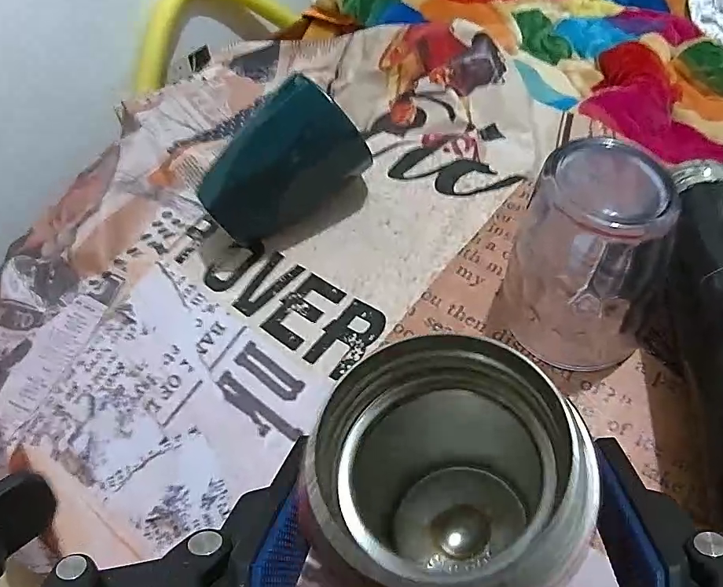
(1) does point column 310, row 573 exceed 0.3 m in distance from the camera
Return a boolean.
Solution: false
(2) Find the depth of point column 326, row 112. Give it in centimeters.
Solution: 23.6 cm
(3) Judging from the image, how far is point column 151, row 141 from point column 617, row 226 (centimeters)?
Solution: 46.6 cm
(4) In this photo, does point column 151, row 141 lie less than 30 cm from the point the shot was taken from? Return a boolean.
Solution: false
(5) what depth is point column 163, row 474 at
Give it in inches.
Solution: 8.3 in
